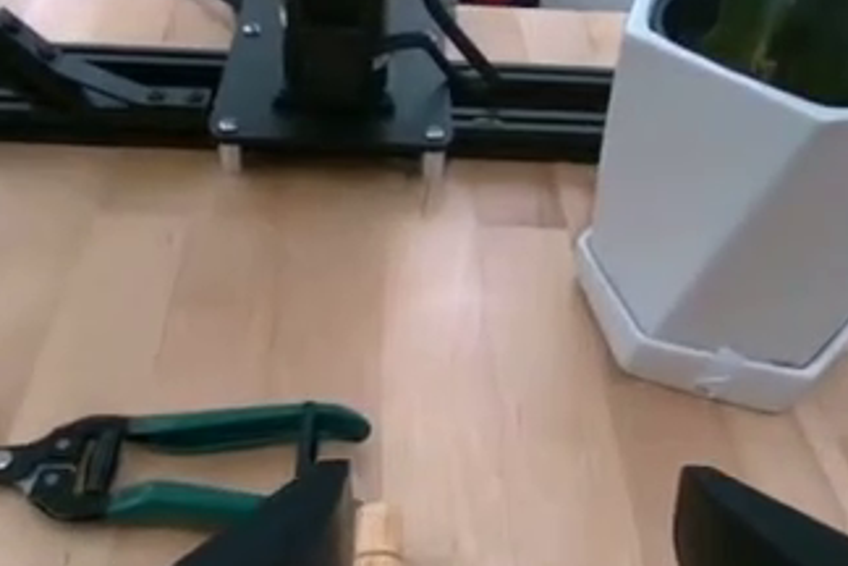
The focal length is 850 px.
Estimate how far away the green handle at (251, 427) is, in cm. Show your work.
Actual size ≈ 8.7 cm
Edge pixels: (129, 437), (364, 419)
Size in pixels = √((364 - 129)² + (437 - 419)²) = 236 px
Depth = focal length · actual size / size in pixels = 850 · 8.7 / 236 = 31.3 cm
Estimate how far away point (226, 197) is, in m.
0.43
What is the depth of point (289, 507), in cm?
9.0
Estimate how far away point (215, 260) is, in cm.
39.7
